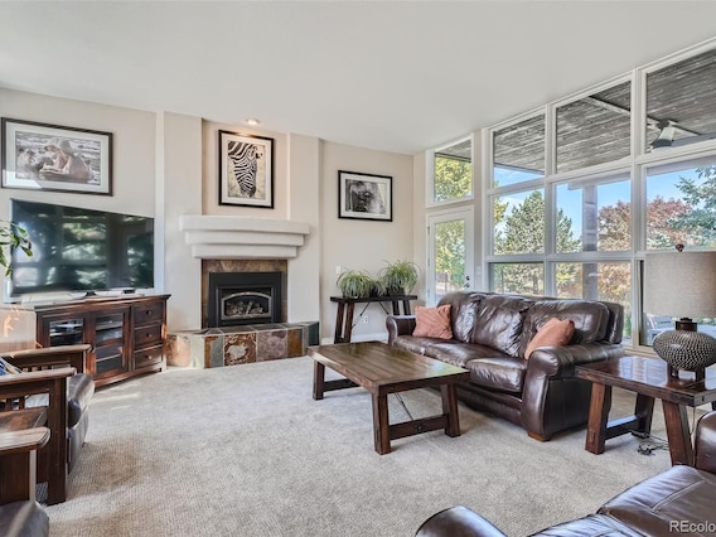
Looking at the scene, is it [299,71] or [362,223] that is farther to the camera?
[362,223]

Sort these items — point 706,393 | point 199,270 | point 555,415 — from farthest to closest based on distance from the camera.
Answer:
point 199,270 > point 555,415 > point 706,393

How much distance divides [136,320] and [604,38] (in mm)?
4865

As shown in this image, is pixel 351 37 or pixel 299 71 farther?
pixel 299 71

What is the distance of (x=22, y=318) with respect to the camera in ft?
10.1

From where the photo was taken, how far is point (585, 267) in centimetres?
419

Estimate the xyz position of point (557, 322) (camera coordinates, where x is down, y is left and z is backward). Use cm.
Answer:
(39, -146, -288)

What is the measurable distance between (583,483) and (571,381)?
2.33ft

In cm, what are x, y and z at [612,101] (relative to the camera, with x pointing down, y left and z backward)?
(-168, -255, -397)

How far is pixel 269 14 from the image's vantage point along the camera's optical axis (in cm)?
275

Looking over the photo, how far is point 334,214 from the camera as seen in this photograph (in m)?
5.83

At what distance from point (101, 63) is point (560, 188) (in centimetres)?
477

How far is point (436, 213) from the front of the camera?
6058 mm

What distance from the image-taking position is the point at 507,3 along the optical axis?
268 centimetres

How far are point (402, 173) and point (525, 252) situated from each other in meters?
2.51

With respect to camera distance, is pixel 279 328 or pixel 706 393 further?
pixel 279 328

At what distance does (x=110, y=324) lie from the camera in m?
3.59

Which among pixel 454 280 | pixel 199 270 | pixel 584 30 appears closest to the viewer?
pixel 584 30

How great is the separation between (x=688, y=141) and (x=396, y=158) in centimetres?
379

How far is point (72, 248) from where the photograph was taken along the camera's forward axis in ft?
11.7

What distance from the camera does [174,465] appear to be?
218 centimetres

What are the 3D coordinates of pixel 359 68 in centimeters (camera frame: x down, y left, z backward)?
(-183, -1, -355)

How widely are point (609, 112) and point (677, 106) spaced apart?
57 centimetres
